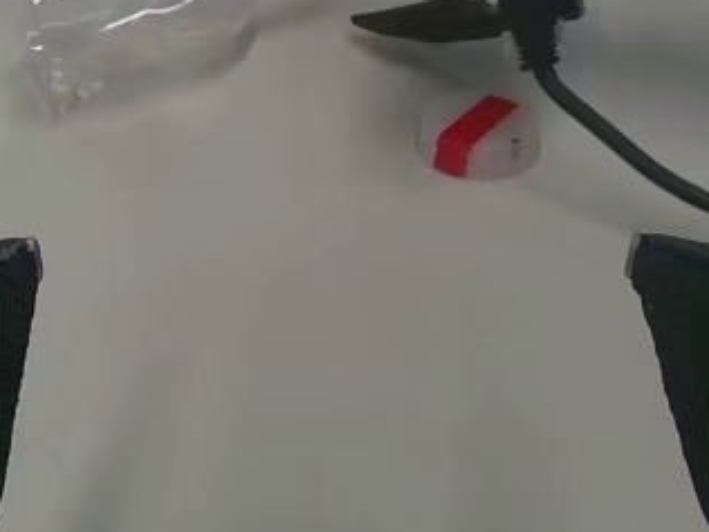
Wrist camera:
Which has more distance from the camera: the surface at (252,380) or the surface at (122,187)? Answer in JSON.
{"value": "surface at (122,187)"}
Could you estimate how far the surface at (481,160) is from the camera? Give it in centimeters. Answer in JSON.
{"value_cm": 28.8}
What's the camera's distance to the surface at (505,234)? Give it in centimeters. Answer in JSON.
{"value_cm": 27.1}
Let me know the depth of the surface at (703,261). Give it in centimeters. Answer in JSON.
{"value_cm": 9.3}
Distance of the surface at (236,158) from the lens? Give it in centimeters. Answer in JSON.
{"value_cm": 30.5}
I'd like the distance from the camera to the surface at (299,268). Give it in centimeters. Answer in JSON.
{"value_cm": 26.0}
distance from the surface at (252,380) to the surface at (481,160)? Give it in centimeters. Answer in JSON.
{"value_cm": 11.0}
